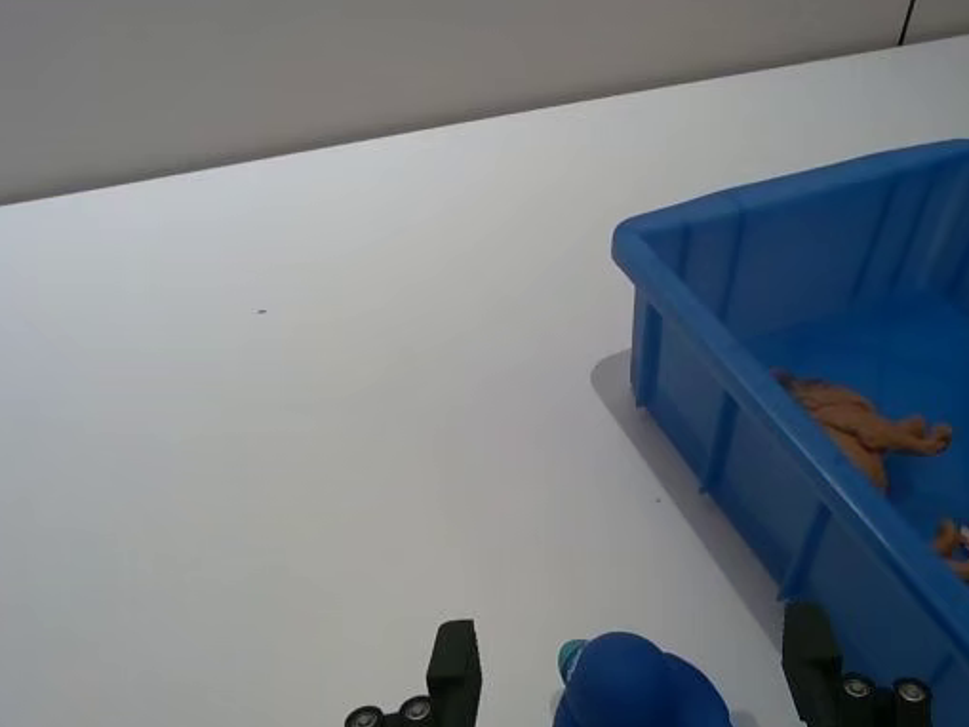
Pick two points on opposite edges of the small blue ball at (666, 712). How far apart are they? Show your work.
Actual size ~ 4.3 cm
Edges: (555, 716), (728, 710)
Apparent size = sqrt((728 - 555)**2 + (716 - 710)**2) = 173 px
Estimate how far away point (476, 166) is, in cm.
41.3
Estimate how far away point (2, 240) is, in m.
0.344
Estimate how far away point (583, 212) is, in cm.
38.8
